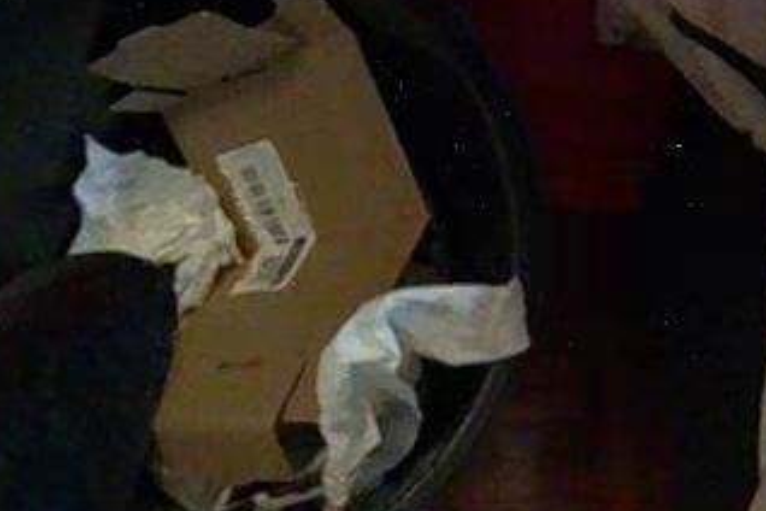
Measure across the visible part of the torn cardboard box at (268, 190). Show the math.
Actual span ≈ 17.5 cm
Edges: (242, 27), (306, 419)
Apparent span = sqrt((306 - 242)^2 + (419 - 27)^2) = 397 px
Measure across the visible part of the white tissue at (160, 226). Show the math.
Actual span ≈ 8.8 cm
Edges: (78, 183), (231, 264)
Apparent span = sqrt((231 - 78)^2 + (264 - 183)^2) = 173 px
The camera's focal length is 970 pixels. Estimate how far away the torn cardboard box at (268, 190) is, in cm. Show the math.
Distance = focal length * actual span / apparent span = 970 * 17.5 / 397 = 42.8 cm
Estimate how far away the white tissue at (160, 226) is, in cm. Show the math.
Distance = focal length * actual span / apparent span = 970 * 8.8 / 173 = 49.3 cm
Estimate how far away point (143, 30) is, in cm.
44.3
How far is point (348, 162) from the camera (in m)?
0.46
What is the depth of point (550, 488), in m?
0.62
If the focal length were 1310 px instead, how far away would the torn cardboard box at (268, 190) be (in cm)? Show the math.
Distance = focal length * actual span / apparent span = 1310 * 17.5 / 397 = 57.7 cm
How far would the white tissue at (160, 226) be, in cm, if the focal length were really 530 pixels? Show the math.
Distance = focal length * actual span / apparent span = 530 * 8.8 / 173 = 27.0 cm
